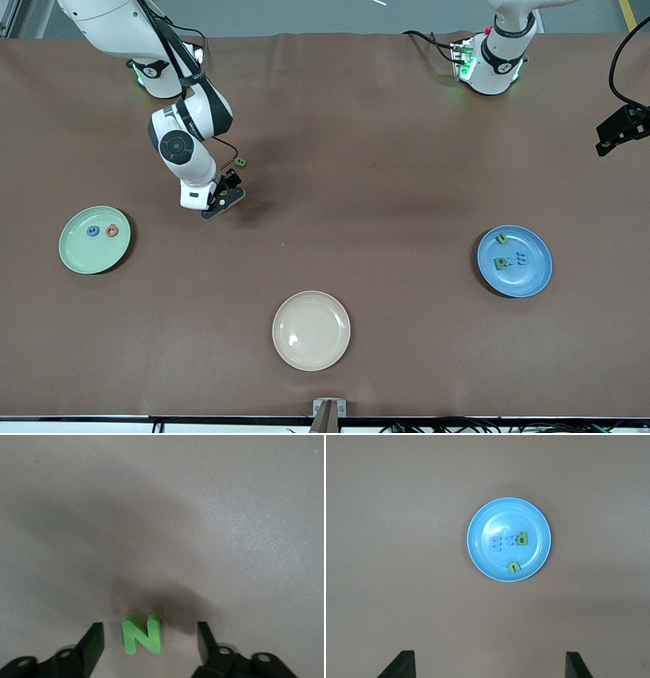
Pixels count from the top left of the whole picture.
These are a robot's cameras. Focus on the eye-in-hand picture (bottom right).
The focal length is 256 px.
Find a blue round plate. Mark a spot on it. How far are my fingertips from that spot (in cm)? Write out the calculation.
Where the fingertips would meet: at (489, 666), depth ≈ 16.4 cm
Blue round plate: at (491, 521), depth ≈ 61.6 cm
Ahead = object depth - fingertip depth = 61.6 - 16.4 = 45.2 cm
Right of the fingertips ≈ -2.6 cm
Down from the fingertips ≈ -17.9 cm
Distance = √(ahead² + right² + down²) = √(45.2² + (-2.6)² + (-17.9)²) = 48.7 cm
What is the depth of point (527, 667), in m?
0.670
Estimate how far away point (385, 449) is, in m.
0.614
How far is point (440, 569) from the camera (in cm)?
64.6
